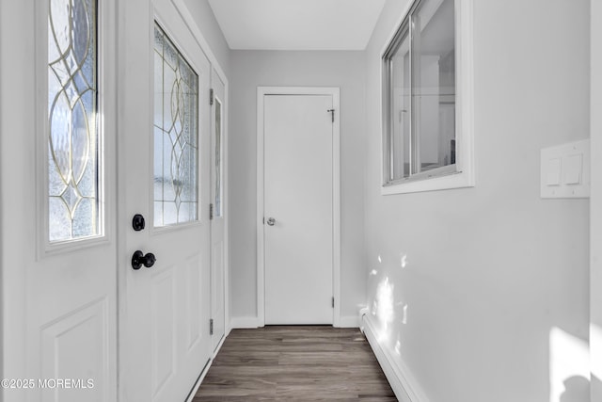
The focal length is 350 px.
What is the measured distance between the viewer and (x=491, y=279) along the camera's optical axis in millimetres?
1065

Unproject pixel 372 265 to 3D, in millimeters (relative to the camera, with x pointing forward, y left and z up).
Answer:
(2818, -570, -521)

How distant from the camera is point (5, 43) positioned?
72 cm

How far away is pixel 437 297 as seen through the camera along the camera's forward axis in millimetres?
1472

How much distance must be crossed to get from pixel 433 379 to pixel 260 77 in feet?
8.57

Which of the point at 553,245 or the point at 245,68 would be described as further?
the point at 245,68

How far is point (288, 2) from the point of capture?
2361mm

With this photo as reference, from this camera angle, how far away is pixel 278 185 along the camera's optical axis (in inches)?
122

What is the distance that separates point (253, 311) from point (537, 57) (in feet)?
9.13

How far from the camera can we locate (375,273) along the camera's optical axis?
2.68 m

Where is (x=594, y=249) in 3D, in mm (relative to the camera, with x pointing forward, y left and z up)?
(631, -528, -86)

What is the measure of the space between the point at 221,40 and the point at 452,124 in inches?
81.1

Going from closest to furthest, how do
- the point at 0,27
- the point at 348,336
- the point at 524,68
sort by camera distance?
the point at 0,27 → the point at 524,68 → the point at 348,336

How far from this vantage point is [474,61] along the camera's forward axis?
117 cm

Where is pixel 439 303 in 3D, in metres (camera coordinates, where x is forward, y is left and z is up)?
(1.45, -0.57, -0.42)

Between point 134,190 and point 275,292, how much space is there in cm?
200

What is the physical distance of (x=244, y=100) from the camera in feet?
10.1

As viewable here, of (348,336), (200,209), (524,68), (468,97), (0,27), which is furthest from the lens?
(348,336)

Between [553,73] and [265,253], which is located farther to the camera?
[265,253]

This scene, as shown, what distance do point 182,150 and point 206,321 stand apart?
1141 millimetres

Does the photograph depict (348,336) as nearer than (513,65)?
No

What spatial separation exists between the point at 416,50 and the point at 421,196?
78 centimetres

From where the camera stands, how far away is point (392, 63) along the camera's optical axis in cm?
239
